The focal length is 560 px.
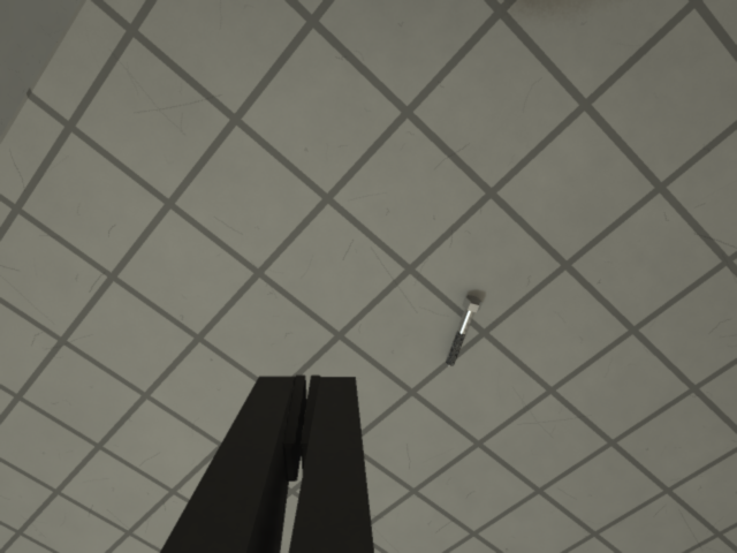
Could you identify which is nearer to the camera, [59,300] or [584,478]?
[59,300]

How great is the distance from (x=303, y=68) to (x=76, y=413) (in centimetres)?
18.4

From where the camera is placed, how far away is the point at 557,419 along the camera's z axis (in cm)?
24.4

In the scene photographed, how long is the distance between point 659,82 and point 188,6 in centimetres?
15.2

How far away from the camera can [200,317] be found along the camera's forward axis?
0.228 m

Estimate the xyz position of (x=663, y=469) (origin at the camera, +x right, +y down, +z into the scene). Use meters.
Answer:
(0.134, 0.087, 0.254)

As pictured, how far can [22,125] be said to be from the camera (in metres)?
0.196

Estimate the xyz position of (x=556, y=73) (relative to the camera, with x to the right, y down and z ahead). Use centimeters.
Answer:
(6.1, -6.5, 18.1)

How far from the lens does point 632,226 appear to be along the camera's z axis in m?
0.203

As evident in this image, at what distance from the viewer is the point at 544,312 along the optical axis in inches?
8.69

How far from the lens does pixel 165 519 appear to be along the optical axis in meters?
0.283

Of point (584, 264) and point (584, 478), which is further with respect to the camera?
point (584, 478)

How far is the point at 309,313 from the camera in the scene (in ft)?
0.739

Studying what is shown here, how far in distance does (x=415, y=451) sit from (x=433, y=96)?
0.510 ft

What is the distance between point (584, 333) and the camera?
224 mm

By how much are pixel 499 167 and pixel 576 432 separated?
12.7 centimetres

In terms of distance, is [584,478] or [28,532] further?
[28,532]
